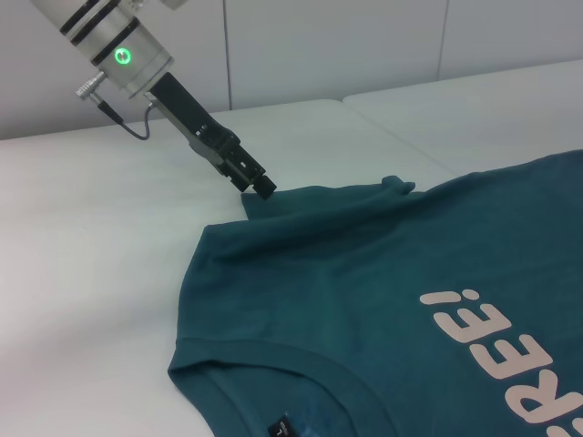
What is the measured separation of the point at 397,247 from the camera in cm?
52.9

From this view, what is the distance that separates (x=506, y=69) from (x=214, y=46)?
1.893 feet

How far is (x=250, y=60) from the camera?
87.2 centimetres

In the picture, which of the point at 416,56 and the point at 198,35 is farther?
the point at 416,56

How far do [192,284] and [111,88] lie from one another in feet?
1.486

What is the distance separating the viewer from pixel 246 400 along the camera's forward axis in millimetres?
367

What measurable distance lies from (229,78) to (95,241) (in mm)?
427

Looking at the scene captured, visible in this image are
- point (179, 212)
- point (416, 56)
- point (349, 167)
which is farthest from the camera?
point (416, 56)

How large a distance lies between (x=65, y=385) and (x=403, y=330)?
0.247 metres

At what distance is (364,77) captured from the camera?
968 millimetres

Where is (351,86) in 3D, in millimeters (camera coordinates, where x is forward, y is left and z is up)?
(967, -95, 235)

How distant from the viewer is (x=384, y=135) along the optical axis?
0.783 metres

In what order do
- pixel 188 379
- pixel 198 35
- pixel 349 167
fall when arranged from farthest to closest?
pixel 198 35 > pixel 349 167 > pixel 188 379

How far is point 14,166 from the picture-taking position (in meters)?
0.678

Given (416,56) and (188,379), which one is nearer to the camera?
(188,379)

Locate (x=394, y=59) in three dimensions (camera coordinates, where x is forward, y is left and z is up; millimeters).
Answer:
(973, -172, 284)

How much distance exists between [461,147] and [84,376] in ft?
1.819

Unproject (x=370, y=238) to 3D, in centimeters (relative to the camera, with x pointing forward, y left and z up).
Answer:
(54.0, -7.2, -1.7)

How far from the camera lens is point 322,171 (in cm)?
67.7

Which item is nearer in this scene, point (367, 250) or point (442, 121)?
point (367, 250)

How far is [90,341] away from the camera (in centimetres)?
41.7

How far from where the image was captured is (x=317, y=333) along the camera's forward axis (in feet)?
1.393

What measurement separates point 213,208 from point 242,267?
4.61 inches
